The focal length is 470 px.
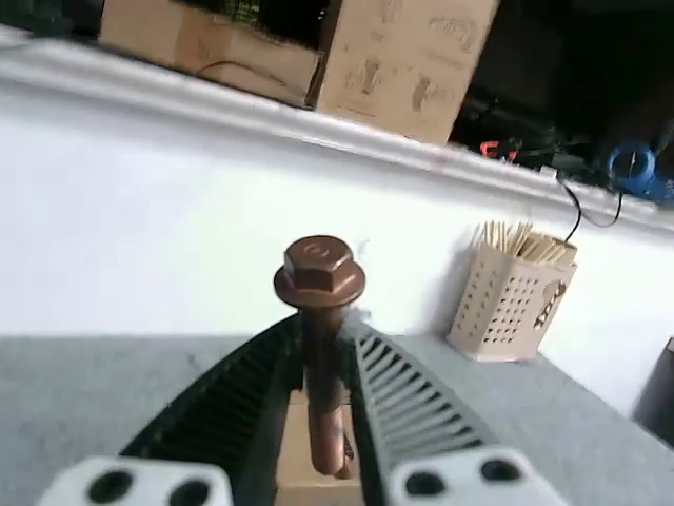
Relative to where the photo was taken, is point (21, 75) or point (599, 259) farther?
point (599, 259)

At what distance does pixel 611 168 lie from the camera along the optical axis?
0.883m

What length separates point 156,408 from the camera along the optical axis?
16.11 inches

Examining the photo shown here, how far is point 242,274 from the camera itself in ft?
1.754

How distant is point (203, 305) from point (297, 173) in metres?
0.178

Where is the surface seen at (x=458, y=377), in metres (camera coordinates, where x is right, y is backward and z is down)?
(0.158, -0.619, 0.163)

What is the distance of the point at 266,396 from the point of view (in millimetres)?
99

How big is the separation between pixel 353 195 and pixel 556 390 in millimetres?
398

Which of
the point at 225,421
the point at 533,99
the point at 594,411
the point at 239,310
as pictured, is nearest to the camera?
the point at 225,421

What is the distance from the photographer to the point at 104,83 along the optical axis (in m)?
0.380

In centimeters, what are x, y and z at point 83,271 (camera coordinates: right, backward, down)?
(-24.0, -45.2, 1.8)

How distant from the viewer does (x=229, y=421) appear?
92mm

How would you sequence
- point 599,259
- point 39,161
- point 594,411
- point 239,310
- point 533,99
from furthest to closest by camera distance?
point 533,99 > point 599,259 > point 594,411 > point 239,310 > point 39,161

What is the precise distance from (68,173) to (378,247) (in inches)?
13.95

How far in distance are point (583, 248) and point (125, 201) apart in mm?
725

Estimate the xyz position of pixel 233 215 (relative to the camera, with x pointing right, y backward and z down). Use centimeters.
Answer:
(-11.0, -50.3, -3.9)

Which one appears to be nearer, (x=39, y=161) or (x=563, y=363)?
(x=39, y=161)

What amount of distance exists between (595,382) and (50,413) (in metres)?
1.012

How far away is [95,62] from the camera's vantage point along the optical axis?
37.0cm

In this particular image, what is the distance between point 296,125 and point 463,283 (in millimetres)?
383

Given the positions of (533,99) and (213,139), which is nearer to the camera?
(213,139)

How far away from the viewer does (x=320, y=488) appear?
0.308 m

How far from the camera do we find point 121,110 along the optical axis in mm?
415
